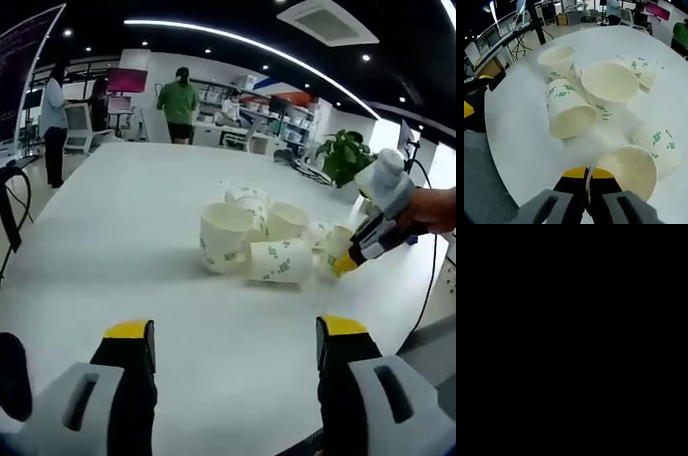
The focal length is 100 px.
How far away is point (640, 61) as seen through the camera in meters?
0.155

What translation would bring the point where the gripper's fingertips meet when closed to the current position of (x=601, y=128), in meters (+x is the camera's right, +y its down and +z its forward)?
(0.016, -0.035, 0.039)

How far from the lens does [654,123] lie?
103 millimetres

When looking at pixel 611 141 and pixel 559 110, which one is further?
pixel 611 141

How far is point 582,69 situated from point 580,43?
0.638ft

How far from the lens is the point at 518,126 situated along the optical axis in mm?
188

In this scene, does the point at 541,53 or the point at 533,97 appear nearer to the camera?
the point at 533,97

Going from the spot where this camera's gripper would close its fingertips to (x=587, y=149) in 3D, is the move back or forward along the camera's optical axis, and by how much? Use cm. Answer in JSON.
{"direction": "forward", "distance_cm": 2.7}

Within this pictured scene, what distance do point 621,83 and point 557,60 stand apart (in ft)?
0.424

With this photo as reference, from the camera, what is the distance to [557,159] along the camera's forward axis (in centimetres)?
14.8

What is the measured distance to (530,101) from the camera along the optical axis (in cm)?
21.3

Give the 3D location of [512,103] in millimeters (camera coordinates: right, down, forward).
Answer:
(-177, -27, 226)

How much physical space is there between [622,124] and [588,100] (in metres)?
0.081

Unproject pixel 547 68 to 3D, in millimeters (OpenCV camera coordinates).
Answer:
(-53, -77, 157)

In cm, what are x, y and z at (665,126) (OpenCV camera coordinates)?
(18.4, 2.7, 13.8)

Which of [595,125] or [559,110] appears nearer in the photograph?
[559,110]

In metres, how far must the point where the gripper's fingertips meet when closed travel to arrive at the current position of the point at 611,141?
0.043

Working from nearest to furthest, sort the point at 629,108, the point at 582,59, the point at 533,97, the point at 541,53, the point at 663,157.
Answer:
the point at 663,157, the point at 629,108, the point at 533,97, the point at 582,59, the point at 541,53

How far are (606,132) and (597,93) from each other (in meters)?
0.080

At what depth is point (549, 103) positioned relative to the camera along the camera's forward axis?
0.447ft

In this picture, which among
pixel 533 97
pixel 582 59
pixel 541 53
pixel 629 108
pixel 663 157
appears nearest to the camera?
pixel 663 157

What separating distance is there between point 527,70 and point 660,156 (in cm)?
40.0

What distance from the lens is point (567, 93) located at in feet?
0.424

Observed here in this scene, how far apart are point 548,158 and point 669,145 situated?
18.6 centimetres

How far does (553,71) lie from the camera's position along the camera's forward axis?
6.34 inches

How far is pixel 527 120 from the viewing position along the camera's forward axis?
0.191m

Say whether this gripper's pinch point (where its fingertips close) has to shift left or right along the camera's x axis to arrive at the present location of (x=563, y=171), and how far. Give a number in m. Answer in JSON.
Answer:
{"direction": "left", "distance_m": 0.051}
